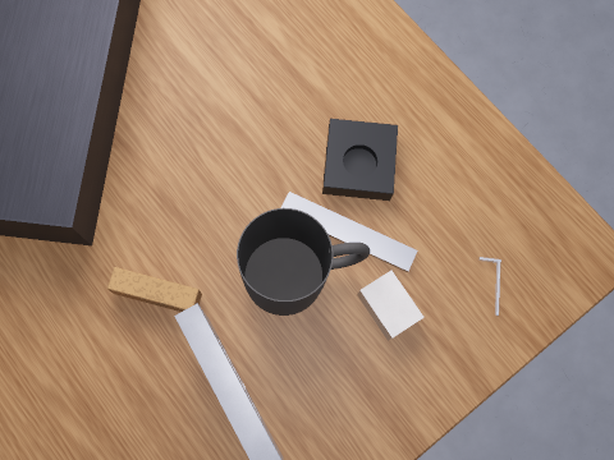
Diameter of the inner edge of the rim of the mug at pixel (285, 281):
7.6 centimeters
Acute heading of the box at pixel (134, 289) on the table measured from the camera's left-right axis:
14 degrees
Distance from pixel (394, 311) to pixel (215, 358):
17.2 centimeters
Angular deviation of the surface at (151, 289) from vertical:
90 degrees
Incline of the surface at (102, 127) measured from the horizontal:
90 degrees
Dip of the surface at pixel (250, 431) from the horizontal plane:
0 degrees
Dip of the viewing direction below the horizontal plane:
74 degrees
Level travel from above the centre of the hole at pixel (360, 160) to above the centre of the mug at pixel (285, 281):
13.0 centimeters
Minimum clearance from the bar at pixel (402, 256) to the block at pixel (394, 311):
1.1 centimeters
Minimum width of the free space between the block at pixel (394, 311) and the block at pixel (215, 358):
13.1 centimeters
